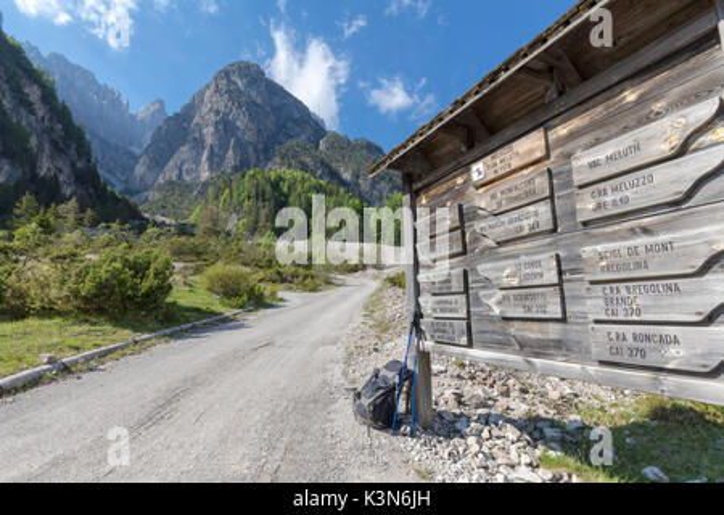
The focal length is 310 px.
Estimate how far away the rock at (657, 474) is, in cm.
350.5
